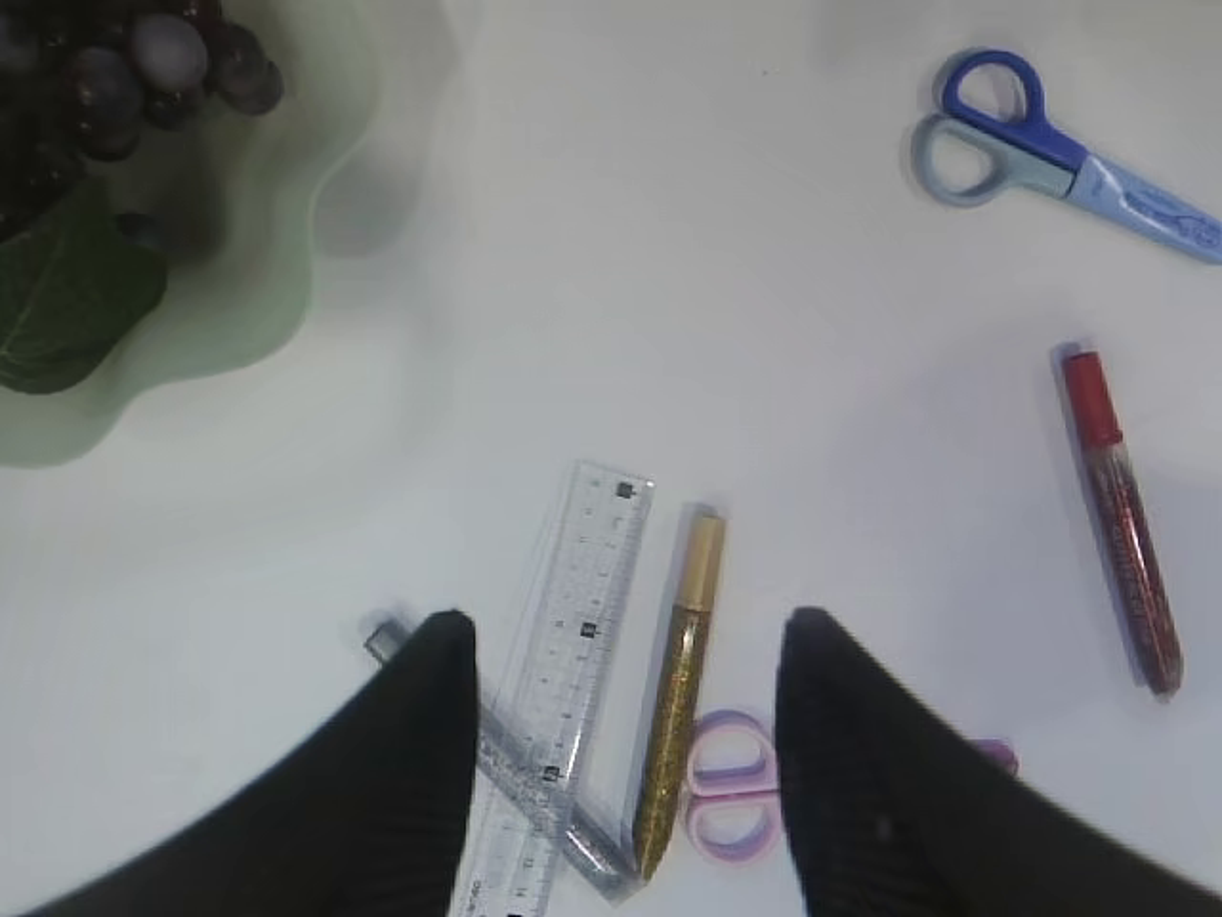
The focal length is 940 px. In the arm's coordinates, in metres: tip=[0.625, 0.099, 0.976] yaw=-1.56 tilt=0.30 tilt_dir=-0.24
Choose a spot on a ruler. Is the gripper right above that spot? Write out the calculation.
Ruler: pixel (548, 698)
Spot straight below the gripper: (577, 470)
Offset right in the picture: about -0.010 m
Offset up in the picture: about -0.080 m
Picture right, in the arm's axes = (cos(yaw), sin(yaw)) = (cos(-1.56), sin(-1.56)) = (0.011, -1.000)
Picture up, in the arm's axes = (-sin(yaw), cos(yaw)) = (1.000, 0.011)
Move = offset right * picture right + offset up * picture up = -0.010 * (0.011, -1.000) + (-0.080) * (1.000, 0.011) = (-0.080, 0.009) m
New position = tip + move = (0.625, 0.099) + (-0.080, 0.009) = (0.545, 0.108) m
Distance to move = sqrt((-0.080)^2 + 0.009^2) = 0.081 m
Lined up (within 0.02 m)? 0.081 >= 0.02, so no
